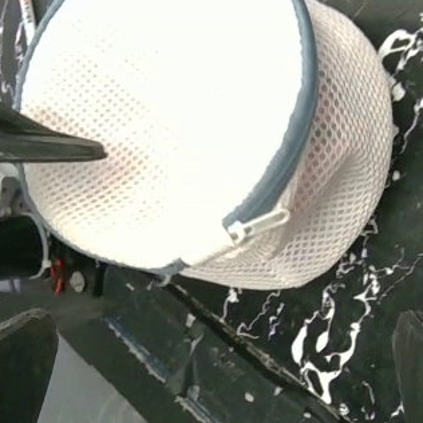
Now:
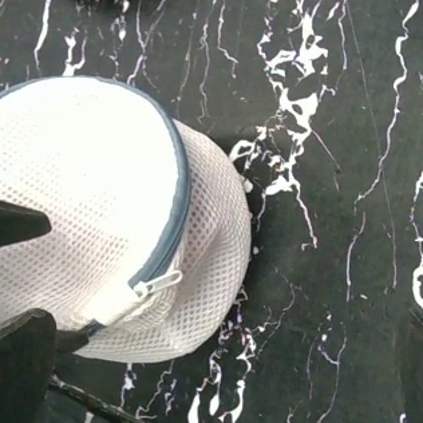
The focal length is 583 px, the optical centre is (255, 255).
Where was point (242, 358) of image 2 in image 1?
[361, 298]
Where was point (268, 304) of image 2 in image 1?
[402, 244]
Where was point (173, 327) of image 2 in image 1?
[280, 259]
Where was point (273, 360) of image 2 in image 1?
[397, 310]
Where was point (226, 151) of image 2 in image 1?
[376, 44]
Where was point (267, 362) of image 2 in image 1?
[389, 310]
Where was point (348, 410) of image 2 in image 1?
out of view
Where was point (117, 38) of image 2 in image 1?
out of view
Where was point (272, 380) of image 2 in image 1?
[392, 332]
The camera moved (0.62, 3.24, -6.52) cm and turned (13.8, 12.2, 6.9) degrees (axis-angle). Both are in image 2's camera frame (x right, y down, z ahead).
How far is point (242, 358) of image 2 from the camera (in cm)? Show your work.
Same point in image 1: (361, 298)
Lens distortion: small
Without the rotation = (361, 298) rotated by (-13.8, -12.2, -6.9) degrees = (251, 437)
Shift in y = 437 − 358 = 79 px
Pixels from centre = 437 − 255 = 182 px
Depth = (focal length × move down − pixels from centre × move ahead) ÷ shift = (583 × 3.24 − 182 × (-6.52)) ÷ 79 = (1888.92 − (-1186.64)) ÷ 79 = 3075.56 ÷ 79 = 38.9 cm
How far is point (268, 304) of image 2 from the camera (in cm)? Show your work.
Same point in image 1: (402, 244)
Lens distortion: small
Without the rotation = (402, 244) rotated by (-13.8, -12.2, -6.9) degrees = (282, 375)
Shift in y = 375 − 304 = 71 px
Pixels from centre = 375 − 255 = 120 px
Depth = (focal length × move down − pixels from centre × move ahead) ÷ shift = (583 × 3.24 − 120 × (-6.52)) ÷ 71 = (1888.92 − (-782.4)) ÷ 71 = 2671.32 ÷ 71 = 37.6 cm
